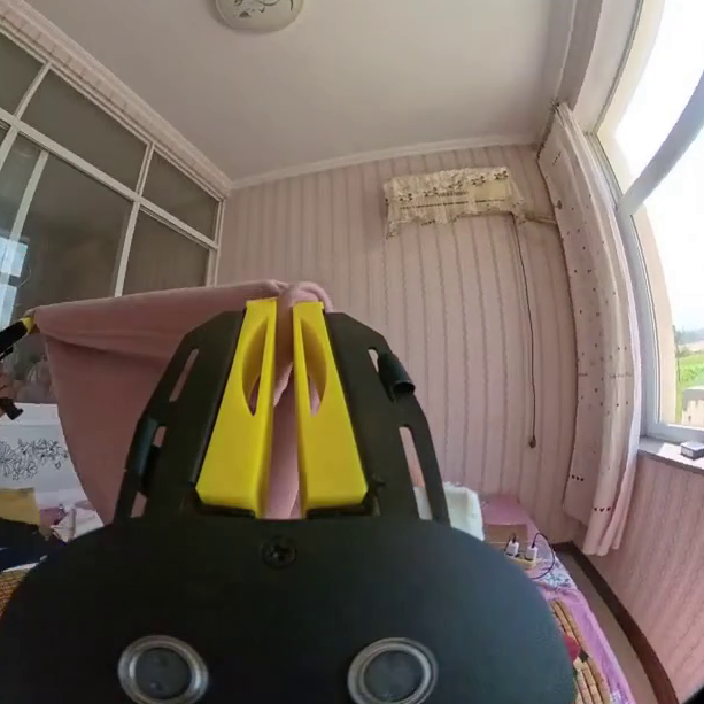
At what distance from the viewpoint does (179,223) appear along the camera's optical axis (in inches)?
75.77

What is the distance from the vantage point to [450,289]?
200.3 cm

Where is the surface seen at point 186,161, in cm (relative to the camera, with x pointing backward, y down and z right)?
(-189.1, -140.0, -119.2)

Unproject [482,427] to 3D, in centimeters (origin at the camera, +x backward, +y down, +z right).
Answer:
(-189.6, 46.4, 79.3)

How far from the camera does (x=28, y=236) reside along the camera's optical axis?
95.4 cm

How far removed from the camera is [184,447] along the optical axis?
64mm

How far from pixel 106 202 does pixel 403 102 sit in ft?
6.542

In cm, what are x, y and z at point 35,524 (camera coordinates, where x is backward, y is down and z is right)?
(-68.7, 67.3, -103.2)

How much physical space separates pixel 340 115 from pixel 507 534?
2.552m

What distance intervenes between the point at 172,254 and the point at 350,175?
1467 mm

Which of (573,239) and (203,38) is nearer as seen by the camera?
(203,38)

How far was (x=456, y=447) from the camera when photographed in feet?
6.314

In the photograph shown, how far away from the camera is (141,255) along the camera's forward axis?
5.601ft

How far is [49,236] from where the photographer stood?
1.075 meters

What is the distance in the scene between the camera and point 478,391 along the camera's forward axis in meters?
1.921

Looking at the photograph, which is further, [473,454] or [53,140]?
[473,454]

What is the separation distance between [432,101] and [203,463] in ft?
7.723

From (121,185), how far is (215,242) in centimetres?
97.0

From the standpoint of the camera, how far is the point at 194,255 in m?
2.173

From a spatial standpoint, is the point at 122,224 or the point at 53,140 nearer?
the point at 53,140

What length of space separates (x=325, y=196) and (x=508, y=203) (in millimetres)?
1307
